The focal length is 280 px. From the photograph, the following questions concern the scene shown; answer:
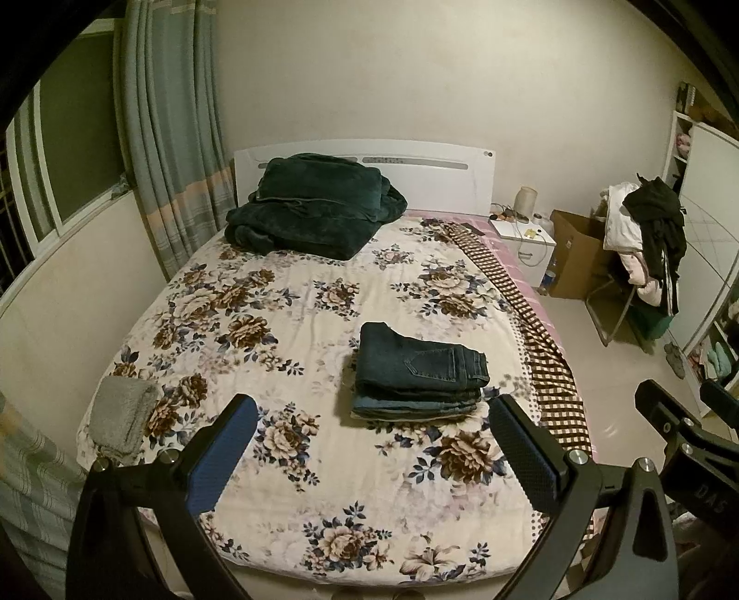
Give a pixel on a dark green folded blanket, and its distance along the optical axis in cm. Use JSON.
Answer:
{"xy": [314, 213], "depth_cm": 129.2}

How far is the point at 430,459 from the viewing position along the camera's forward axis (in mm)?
624

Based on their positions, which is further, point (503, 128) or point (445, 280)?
point (503, 128)

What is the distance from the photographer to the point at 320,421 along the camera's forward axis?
0.704 meters

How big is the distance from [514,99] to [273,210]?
1.711 m

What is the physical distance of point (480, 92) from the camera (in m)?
1.313

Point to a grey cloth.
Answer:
[122,412]

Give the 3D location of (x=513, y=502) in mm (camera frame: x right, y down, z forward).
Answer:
(347, 465, 520)

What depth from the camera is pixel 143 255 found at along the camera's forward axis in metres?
1.129

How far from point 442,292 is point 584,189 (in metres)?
1.780

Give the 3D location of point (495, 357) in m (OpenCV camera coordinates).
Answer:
(0.396, 0.139, 0.848)

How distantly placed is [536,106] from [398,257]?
153.5 centimetres

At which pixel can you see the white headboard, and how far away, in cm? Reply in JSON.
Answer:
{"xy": [433, 179], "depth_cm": 167.0}

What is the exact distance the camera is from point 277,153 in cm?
158.9

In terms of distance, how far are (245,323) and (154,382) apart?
41.0 cm

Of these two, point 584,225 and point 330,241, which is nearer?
point 330,241

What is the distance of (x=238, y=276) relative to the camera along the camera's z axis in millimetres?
1161

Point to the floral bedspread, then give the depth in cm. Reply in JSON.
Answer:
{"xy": [295, 323], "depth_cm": 96.2}

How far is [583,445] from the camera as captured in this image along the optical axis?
0.590m

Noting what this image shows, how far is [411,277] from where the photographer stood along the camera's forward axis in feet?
3.889

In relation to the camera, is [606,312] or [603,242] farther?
[606,312]
